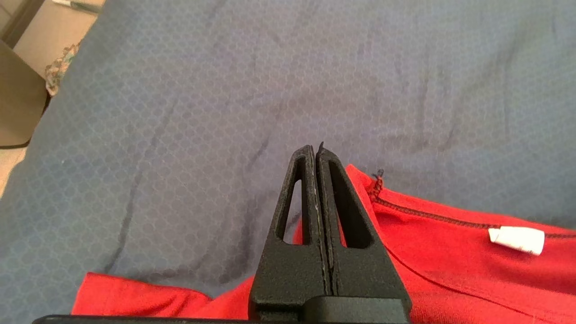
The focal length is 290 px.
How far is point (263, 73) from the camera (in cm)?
20.8
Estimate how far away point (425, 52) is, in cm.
23.8
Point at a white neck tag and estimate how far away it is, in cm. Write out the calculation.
Pixel: (515, 239)
Endpoints: (488, 231), (544, 244)
Span in the image = sqrt((544 - 488)^2 + (244 - 231)^2) = 57 px
Physical span ≈ 3.3 cm
Distance = focal length * physical span / span in the image = 290 * 3.3 / 57 = 16.8 cm
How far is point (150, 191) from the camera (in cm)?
17.8
